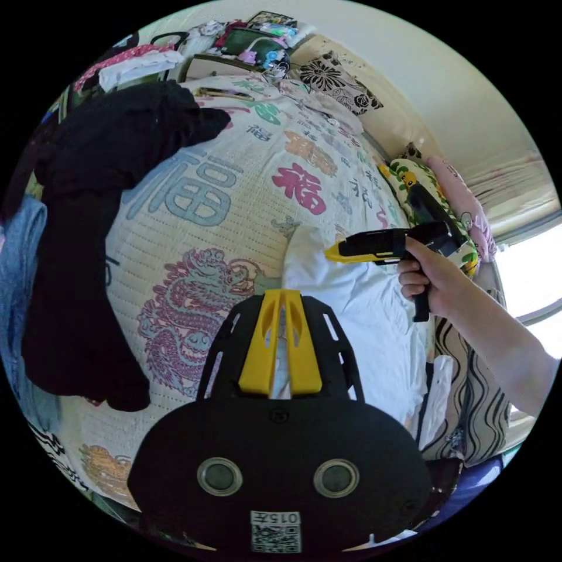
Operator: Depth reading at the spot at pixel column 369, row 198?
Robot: Somewhere near 17.4 in.
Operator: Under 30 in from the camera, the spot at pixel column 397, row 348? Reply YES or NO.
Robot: YES
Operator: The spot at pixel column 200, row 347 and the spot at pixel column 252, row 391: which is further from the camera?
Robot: It would be the spot at pixel column 200, row 347.
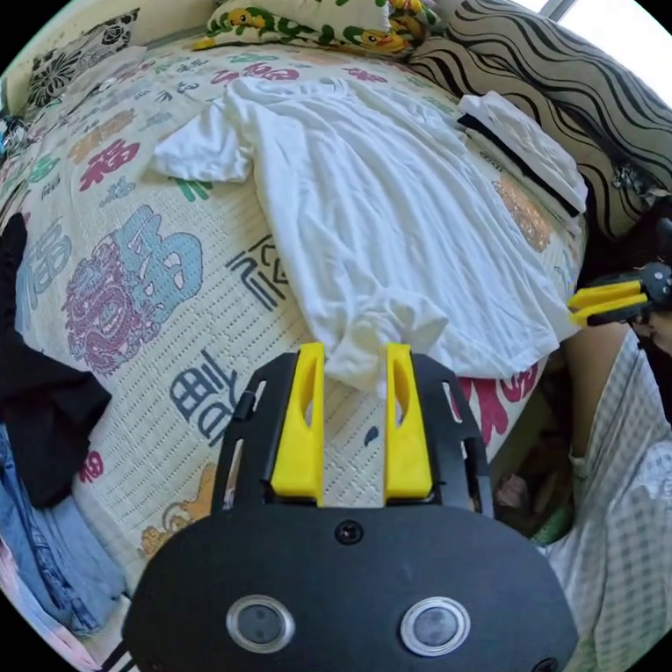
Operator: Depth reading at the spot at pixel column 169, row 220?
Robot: Somewhere near 8.7 in.
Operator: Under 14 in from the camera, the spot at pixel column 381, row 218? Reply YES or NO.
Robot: YES
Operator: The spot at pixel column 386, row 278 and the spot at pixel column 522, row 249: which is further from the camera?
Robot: It would be the spot at pixel column 522, row 249.
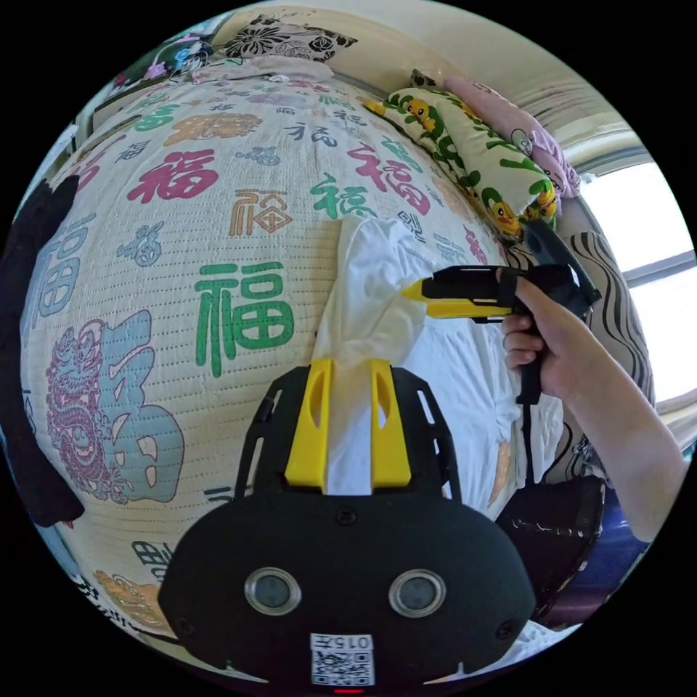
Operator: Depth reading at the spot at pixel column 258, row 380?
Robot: Somewhere near 6.1 in.
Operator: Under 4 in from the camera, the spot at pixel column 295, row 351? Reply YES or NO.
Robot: NO
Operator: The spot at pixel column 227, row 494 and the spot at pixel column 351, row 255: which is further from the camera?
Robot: It would be the spot at pixel column 351, row 255.
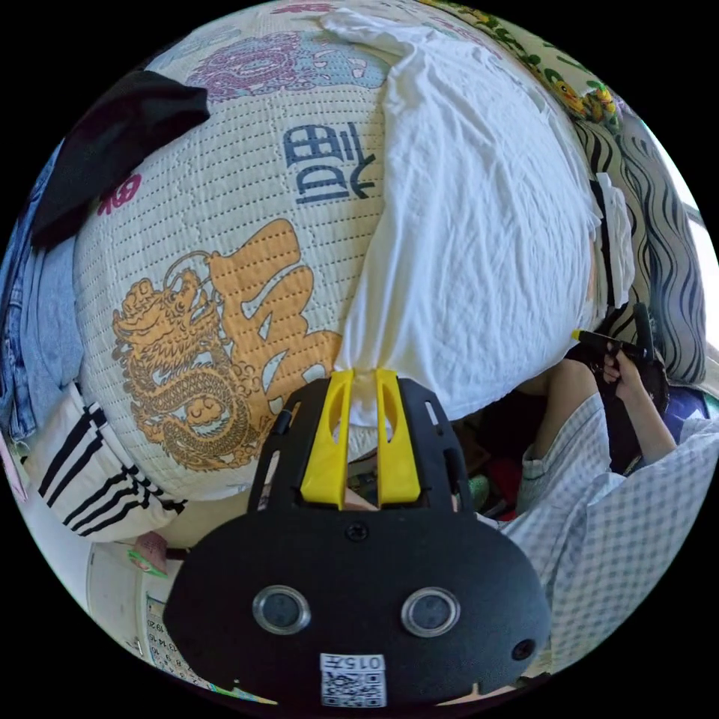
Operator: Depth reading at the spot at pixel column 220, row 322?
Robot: Somewhere near 4.4 in.
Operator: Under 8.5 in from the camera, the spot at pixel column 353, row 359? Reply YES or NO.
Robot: YES
